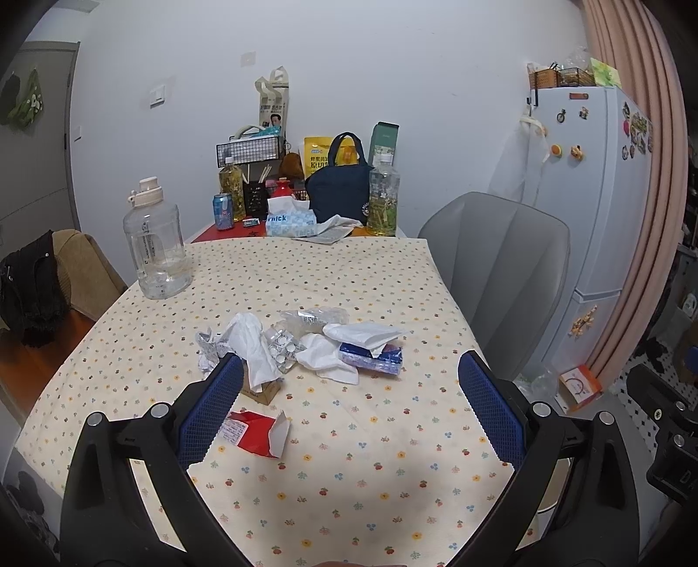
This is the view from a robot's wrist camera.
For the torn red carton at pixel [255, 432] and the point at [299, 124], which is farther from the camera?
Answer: point at [299, 124]
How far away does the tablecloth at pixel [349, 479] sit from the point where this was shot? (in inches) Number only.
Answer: 7.6
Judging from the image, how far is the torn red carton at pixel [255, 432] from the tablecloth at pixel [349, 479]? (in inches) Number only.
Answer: 4.2
